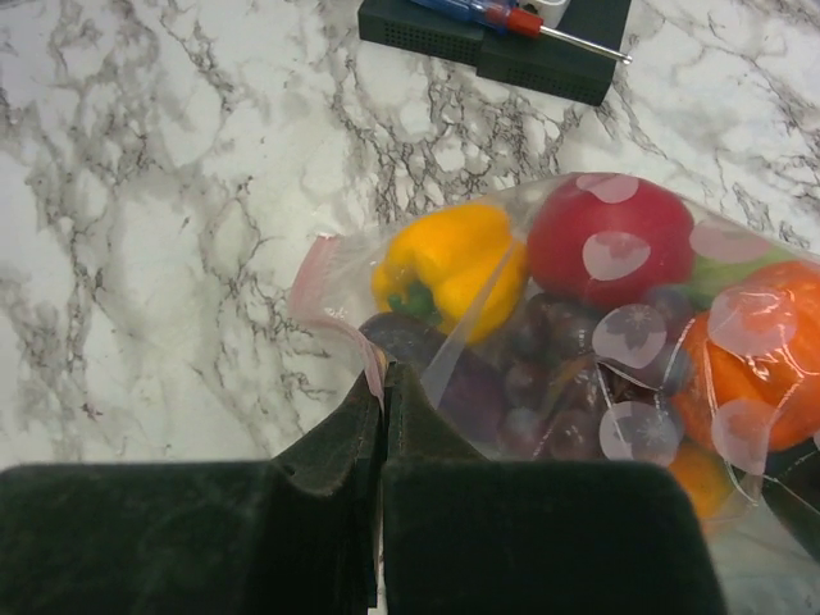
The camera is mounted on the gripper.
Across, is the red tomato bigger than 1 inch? yes
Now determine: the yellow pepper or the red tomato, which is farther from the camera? the yellow pepper
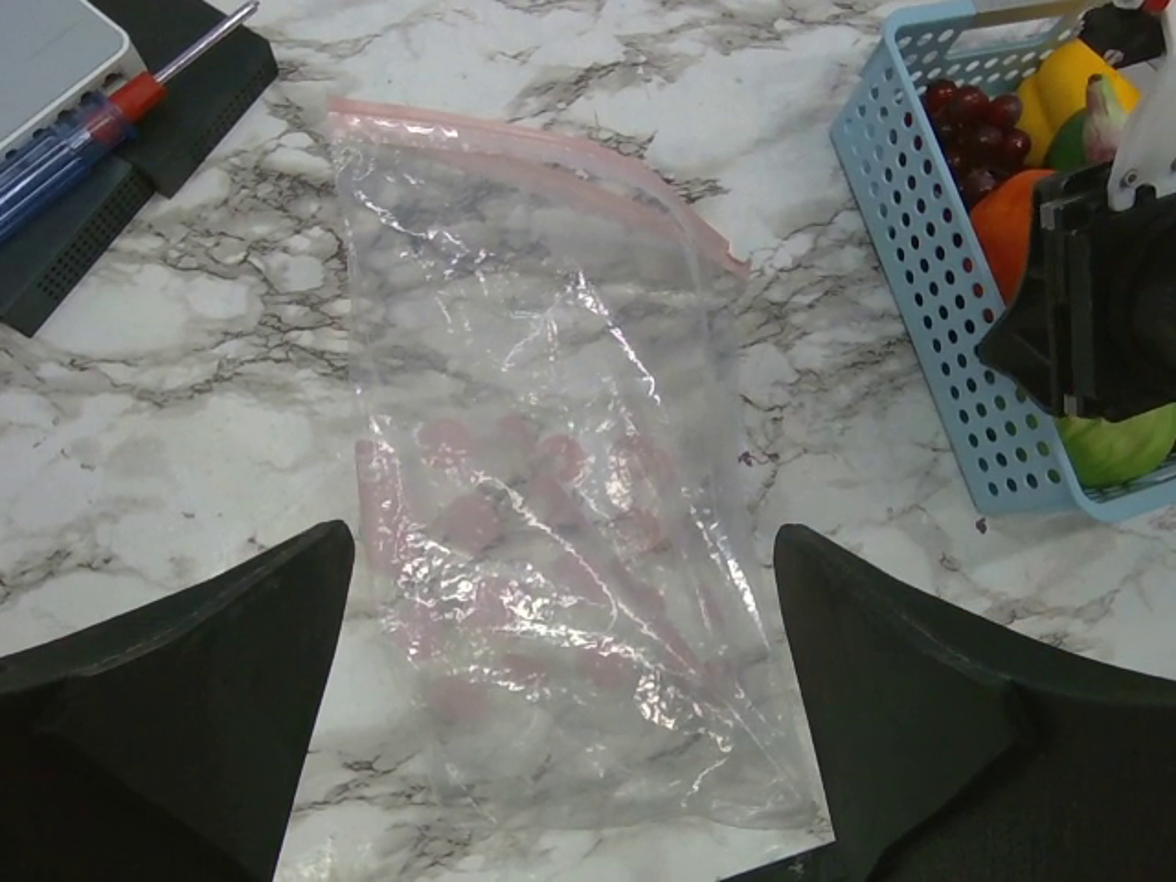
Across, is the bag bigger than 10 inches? no
